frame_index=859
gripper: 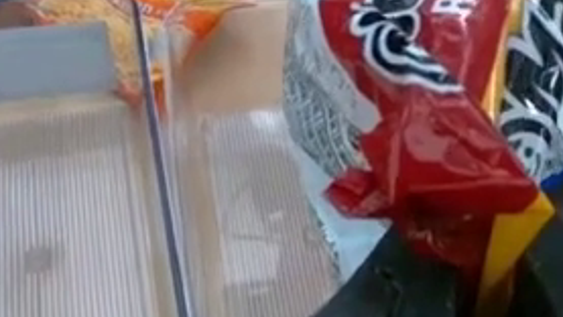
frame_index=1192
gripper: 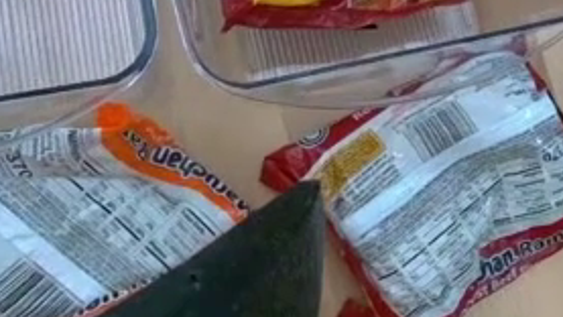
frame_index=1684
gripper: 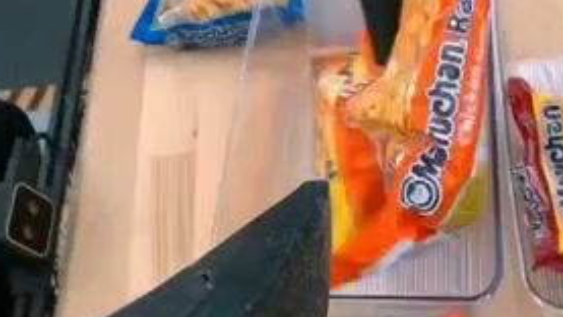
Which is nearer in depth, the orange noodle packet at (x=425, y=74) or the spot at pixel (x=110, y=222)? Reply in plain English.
Of the spot at pixel (x=110, y=222) and the orange noodle packet at (x=425, y=74), the one nearer the lens is the orange noodle packet at (x=425, y=74).
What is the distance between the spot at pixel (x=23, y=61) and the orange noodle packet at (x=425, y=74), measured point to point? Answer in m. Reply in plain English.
The spot at pixel (x=23, y=61) and the orange noodle packet at (x=425, y=74) are 1.698 m apart.
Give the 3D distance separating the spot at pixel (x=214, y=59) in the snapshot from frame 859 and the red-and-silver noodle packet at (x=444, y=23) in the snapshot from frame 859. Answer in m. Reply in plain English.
distance from the spot at pixel (x=214, y=59) in the snapshot from frame 859 to the red-and-silver noodle packet at (x=444, y=23) in the snapshot from frame 859 is roughly 0.421 m
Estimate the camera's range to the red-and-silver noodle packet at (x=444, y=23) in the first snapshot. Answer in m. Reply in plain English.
The camera is separated from the red-and-silver noodle packet at (x=444, y=23) in the first snapshot by 0.086 m.
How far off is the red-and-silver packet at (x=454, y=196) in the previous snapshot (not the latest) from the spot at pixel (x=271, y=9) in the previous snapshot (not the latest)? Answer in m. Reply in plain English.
The Euclidean distance from the spot at pixel (x=271, y=9) in the previous snapshot (not the latest) to the red-and-silver packet at (x=454, y=196) in the previous snapshot (not the latest) measures 0.116 m.
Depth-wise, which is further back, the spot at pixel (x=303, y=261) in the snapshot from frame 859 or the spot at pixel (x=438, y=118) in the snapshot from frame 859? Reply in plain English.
Of the pair the spot at pixel (x=303, y=261) in the snapshot from frame 859 and the spot at pixel (x=438, y=118) in the snapshot from frame 859, the one farther out is the spot at pixel (x=303, y=261) in the snapshot from frame 859.
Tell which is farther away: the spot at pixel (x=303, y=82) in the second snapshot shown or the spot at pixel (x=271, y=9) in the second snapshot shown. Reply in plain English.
Of the spot at pixel (x=303, y=82) in the second snapshot shown and the spot at pixel (x=271, y=9) in the second snapshot shown, the one sitting further away is the spot at pixel (x=303, y=82) in the second snapshot shown.
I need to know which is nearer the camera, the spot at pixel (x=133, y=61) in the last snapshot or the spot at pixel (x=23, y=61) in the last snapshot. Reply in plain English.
Looking at the spot at pixel (x=133, y=61) in the last snapshot and the spot at pixel (x=23, y=61) in the last snapshot, the camera sits closer to the spot at pixel (x=133, y=61) in the last snapshot.
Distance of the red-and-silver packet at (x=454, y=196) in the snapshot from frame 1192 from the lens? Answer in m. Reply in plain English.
Relative to the camera, the red-and-silver packet at (x=454, y=196) in the snapshot from frame 1192 sits at a depth of 0.295 m.
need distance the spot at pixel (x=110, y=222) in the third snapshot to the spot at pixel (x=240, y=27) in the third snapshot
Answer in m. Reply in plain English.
distance from the spot at pixel (x=110, y=222) in the third snapshot to the spot at pixel (x=240, y=27) in the third snapshot is roughly 0.181 m
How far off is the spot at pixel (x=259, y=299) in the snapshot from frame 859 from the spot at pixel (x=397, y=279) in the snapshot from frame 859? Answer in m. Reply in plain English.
The vector from the spot at pixel (x=397, y=279) in the snapshot from frame 859 to the spot at pixel (x=259, y=299) in the snapshot from frame 859 has a length of 0.351 m.
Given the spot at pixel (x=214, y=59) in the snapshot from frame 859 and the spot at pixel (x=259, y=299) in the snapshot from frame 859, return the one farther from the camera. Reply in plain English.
Checking the spot at pixel (x=214, y=59) in the snapshot from frame 859 against the spot at pixel (x=259, y=299) in the snapshot from frame 859, the farther from the camera turns out to be the spot at pixel (x=214, y=59) in the snapshot from frame 859.
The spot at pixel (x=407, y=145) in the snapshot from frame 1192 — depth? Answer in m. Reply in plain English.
The photo places the spot at pixel (x=407, y=145) in the snapshot from frame 1192 at a depth of 0.294 m.
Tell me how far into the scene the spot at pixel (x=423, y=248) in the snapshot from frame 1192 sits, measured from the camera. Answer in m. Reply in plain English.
The spot at pixel (x=423, y=248) in the snapshot from frame 1192 sits 0.291 m from the camera.
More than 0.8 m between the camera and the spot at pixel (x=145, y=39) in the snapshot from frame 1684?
Nope.
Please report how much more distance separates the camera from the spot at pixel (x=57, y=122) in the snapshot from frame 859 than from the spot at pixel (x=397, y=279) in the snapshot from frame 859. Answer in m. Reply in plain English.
The spot at pixel (x=57, y=122) in the snapshot from frame 859 sits deeper in the scene than the spot at pixel (x=397, y=279) in the snapshot from frame 859, by 0.394 m.
